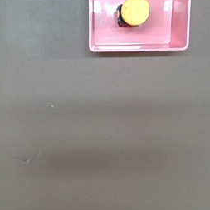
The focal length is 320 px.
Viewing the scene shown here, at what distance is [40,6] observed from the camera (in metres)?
0.527

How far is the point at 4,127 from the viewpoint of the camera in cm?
55.3

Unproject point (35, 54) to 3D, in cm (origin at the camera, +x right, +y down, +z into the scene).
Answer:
(-11.8, -8.5, 53.8)

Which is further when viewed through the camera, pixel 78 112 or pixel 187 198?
pixel 187 198

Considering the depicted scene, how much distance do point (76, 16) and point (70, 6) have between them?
0.75 inches

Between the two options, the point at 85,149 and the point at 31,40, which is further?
the point at 85,149

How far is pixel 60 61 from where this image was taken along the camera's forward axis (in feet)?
1.782

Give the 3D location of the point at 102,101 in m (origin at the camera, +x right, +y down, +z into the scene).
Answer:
(-0.006, -0.005, 0.558)

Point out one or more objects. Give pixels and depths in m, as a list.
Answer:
- button [135,10]: 0.459 m
- tray [139,47]: 0.521 m

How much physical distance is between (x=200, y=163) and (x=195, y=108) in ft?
0.336

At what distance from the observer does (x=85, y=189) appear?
22.87 inches

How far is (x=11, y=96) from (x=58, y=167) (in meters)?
0.153

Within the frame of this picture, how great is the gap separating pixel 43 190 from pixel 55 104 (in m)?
0.162

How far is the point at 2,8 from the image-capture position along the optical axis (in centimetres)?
52.3

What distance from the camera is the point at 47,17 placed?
53.1 centimetres

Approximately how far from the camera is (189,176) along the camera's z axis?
59.1 centimetres

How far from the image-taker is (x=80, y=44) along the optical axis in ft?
1.776

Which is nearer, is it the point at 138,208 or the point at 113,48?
the point at 113,48
